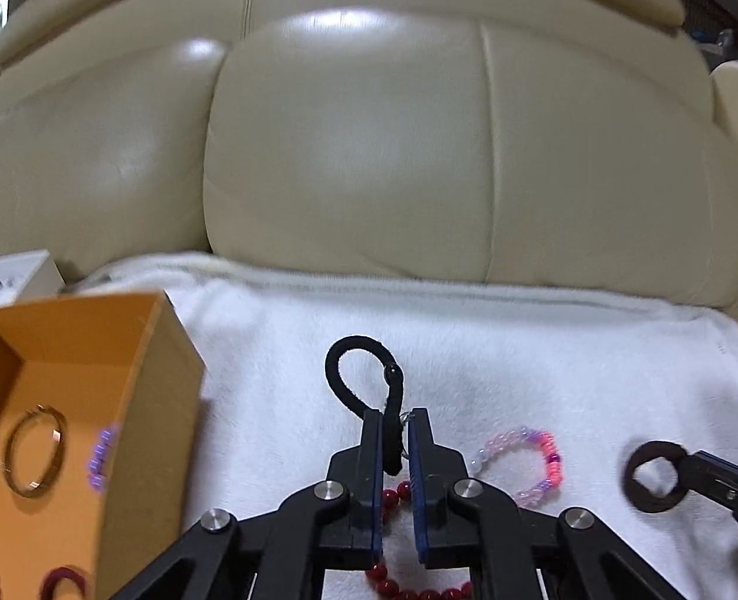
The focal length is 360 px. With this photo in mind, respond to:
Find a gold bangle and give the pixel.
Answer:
(36, 462)

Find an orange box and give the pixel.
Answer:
[59,440]

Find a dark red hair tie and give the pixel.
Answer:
(62, 599)

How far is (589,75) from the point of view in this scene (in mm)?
242

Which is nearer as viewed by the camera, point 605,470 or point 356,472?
point 356,472

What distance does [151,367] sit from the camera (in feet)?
0.433

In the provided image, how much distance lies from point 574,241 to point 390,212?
5.91 inches

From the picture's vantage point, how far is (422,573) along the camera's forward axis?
122mm

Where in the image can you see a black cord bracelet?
(357, 372)

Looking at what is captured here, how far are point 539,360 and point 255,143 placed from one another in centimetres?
27.6

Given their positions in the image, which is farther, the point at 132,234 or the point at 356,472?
the point at 132,234

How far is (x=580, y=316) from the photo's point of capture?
0.259 m

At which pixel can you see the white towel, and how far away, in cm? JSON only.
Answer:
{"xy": [567, 370], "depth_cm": 21.4}

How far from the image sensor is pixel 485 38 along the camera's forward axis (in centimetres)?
24.7

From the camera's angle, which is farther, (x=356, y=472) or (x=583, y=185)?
(x=583, y=185)

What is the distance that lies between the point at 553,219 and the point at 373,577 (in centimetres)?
26.5

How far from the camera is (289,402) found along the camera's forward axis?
194 mm

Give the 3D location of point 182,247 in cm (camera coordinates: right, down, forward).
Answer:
(-17.9, -5.2, 31.5)

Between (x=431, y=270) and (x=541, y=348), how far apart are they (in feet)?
0.329

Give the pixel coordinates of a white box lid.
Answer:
[6, 280]

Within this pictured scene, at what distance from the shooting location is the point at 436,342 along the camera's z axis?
233mm

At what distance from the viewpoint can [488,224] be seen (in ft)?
0.837

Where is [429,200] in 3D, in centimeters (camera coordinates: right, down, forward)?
(4.3, -7.3, 25.6)
